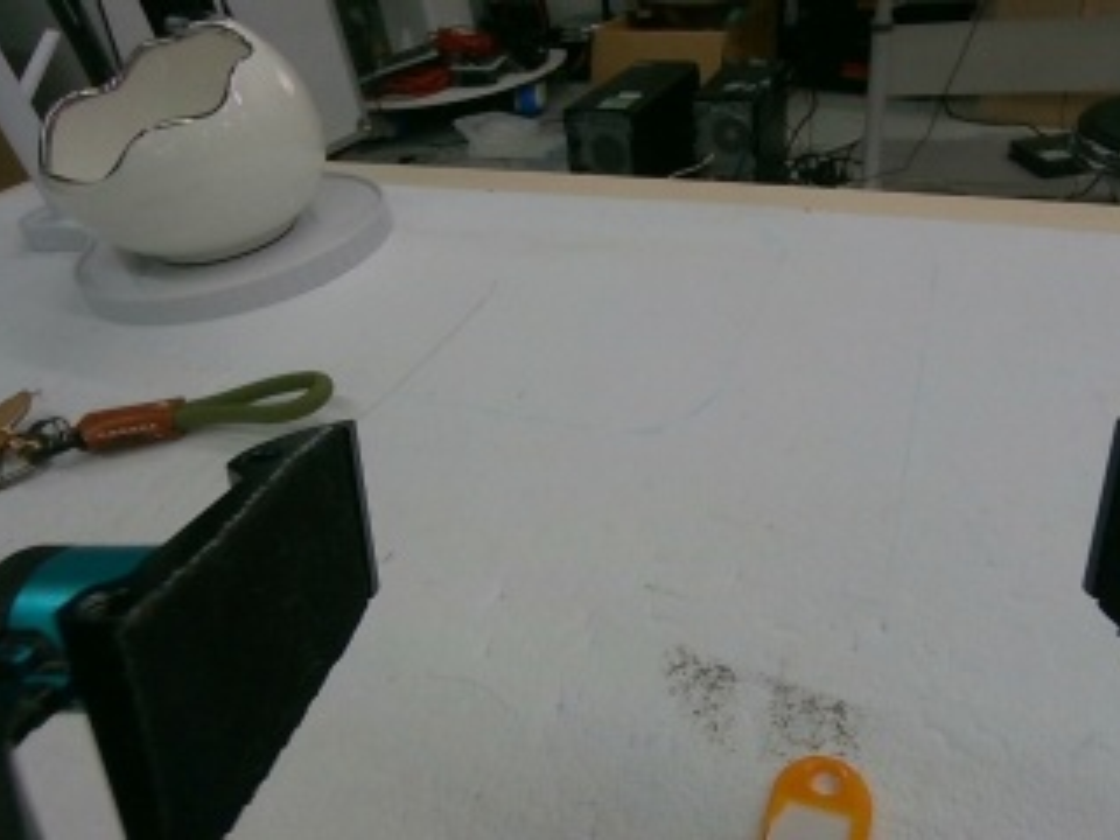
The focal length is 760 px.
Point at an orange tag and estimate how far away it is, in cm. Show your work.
Pixel: (817, 803)
Opposite edges: (768, 798), (873, 798)
Apparent span = 873 - 768 = 105 px
Actual span ~ 2.3 cm
Depth = focal length * actual span / apparent span = 760 * 2.3 / 105 = 16.6 cm
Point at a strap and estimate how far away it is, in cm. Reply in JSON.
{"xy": [169, 421], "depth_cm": 29.1}
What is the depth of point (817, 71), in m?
2.413
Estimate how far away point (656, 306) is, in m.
0.345
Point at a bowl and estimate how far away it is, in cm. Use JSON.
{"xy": [176, 148], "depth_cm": 34.0}
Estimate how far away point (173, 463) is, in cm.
28.6
